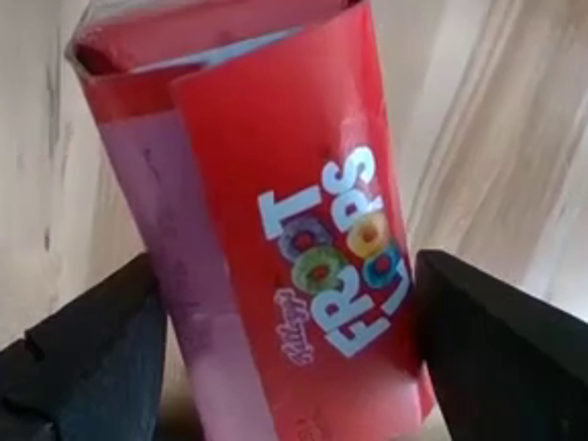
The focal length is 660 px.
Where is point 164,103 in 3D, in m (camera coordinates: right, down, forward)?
(-0.016, -0.015, 0.081)

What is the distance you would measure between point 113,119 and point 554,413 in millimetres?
61

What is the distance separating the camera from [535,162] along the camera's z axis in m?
0.292

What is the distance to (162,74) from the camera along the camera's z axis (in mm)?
80

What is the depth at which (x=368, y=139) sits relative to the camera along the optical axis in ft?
0.296

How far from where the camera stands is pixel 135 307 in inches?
3.29

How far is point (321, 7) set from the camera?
0.279 feet

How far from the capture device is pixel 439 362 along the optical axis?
98mm

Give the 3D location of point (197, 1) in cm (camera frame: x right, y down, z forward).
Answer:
(-1.3, -2.9, 8.3)

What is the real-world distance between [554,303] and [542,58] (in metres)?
0.125

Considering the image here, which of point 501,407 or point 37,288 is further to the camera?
point 37,288

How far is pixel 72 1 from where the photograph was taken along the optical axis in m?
0.224

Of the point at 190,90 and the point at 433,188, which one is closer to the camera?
the point at 190,90

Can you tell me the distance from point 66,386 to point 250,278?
0.034 meters

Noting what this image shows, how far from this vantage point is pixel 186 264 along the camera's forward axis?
9.3 centimetres

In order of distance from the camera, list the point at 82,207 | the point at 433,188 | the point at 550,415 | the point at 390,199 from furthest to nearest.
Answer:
the point at 433,188 → the point at 82,207 → the point at 390,199 → the point at 550,415

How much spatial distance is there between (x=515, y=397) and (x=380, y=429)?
0.110ft

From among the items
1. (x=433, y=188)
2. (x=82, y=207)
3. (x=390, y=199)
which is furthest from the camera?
(x=433, y=188)

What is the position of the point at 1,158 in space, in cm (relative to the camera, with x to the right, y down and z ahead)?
(-11.5, -2.4, 24.8)

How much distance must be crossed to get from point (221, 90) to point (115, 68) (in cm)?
1.4

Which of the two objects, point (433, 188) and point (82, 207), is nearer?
point (82, 207)

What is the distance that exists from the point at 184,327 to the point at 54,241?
191 mm

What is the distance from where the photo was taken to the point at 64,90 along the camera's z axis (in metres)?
0.240
